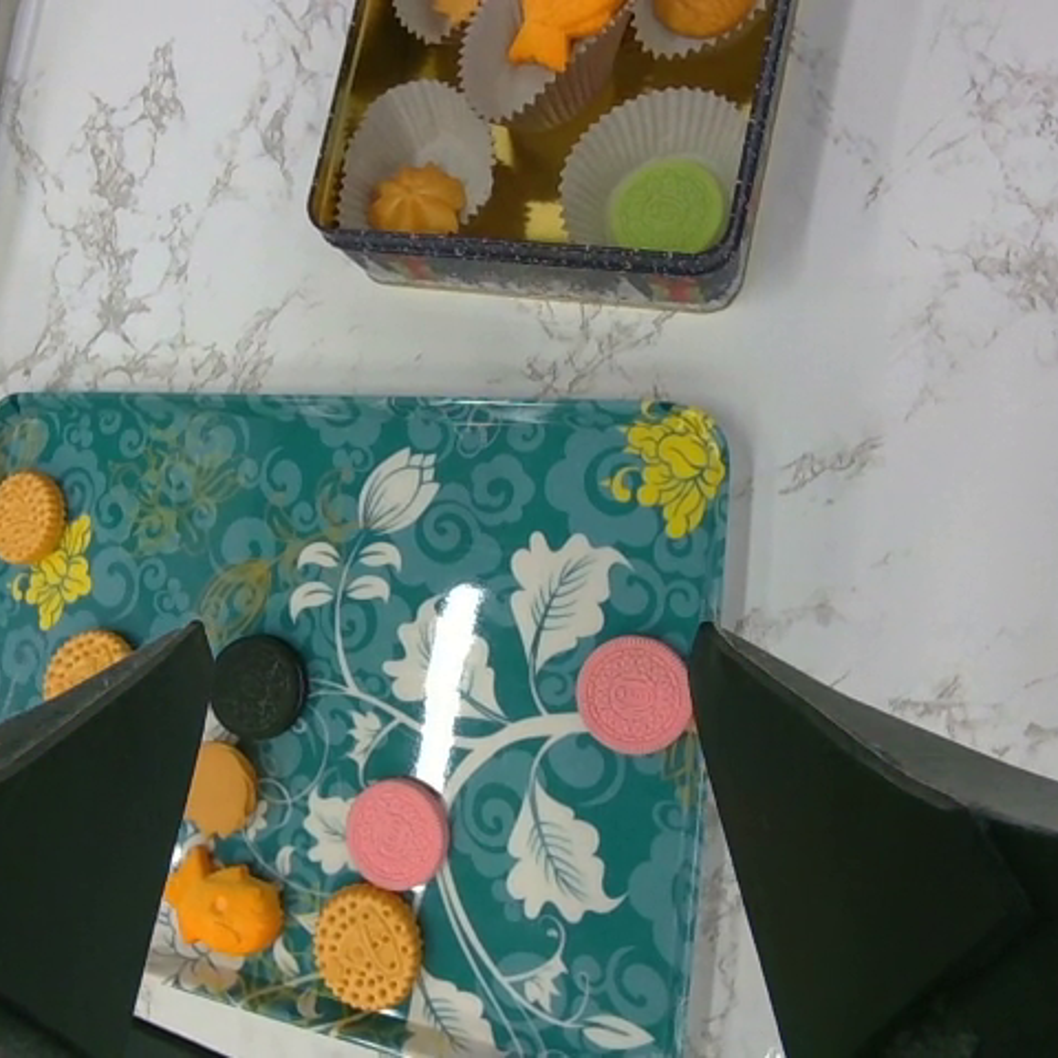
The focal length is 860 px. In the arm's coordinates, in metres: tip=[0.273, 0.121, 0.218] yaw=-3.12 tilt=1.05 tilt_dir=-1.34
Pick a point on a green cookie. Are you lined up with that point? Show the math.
Green cookie: at (668, 203)
Going straight down, the gripper lands at: (629, 656)
Error right in the image ≈ 0.025 m
Error up in the image ≈ 0.177 m
Image right, in the arm's axes = (cos(yaw), sin(yaw)) = (cos(-3.12), sin(-3.12)) = (-1.000, -0.022)
Image up, in the arm's axes = (-sin(yaw), cos(yaw)) = (0.022, -1.000)
Move = error right · image right + error up · image up = 0.025 · (-1.000, -0.022) + 0.177 · (0.022, -1.000) = (-0.021, -0.178) m
New position = tip + move = (0.273, 0.121) + (-0.021, -0.178) = (0.252, -0.057) m
Distance to move = √((-0.021)² + (-0.178)²) = 0.179 m
Lined up (within 0.02 m)? 0.179 ≥ 0.02, so no
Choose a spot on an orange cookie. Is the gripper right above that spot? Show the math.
Orange cookie: at (23, 523)
Going straight down, the gripper lands at: (629, 656)
Error right in the image ≈ -0.301 m
Error up in the image ≈ 0.069 m
Image right, in the arm's axes = (cos(yaw), sin(yaw)) = (cos(-3.12), sin(-3.12)) = (-1.000, -0.022)
Image up, in the arm's axes = (-sin(yaw), cos(yaw)) = (0.022, -1.000)
Move = error right · image right + error up · image up = -0.301 · (-1.000, -0.022) + 0.069 · (0.022, -1.000) = (0.303, -0.062) m
New position = tip + move = (0.273, 0.121) + (0.303, -0.062) = (0.576, 0.059) m
Distance to move = √(0.303² + (-0.062)²) = 0.309 m
Lined up (within 0.02 m)? 0.309 ≥ 0.02, so no
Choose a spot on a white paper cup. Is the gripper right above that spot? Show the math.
White paper cup: at (419, 122)
Going straight down, the gripper lands at: (629, 656)
Error right in the image ≈ -0.079 m
Error up in the image ≈ 0.233 m
Image right, in the arm's axes = (cos(yaw), sin(yaw)) = (cos(-3.12), sin(-3.12)) = (-1.000, -0.022)
Image up, in the arm's axes = (-sin(yaw), cos(yaw)) = (0.022, -1.000)
Move = error right · image right + error up · image up = -0.079 · (-1.000, -0.022) + 0.233 · (0.022, -1.000) = (0.084, -0.231) m
New position = tip + move = (0.273, 0.121) + (0.084, -0.231) = (0.357, -0.110) m
Distance to move = √(0.084² + (-0.231)²) = 0.246 m
Lined up (within 0.02 m)? 0.246 ≥ 0.02, so no
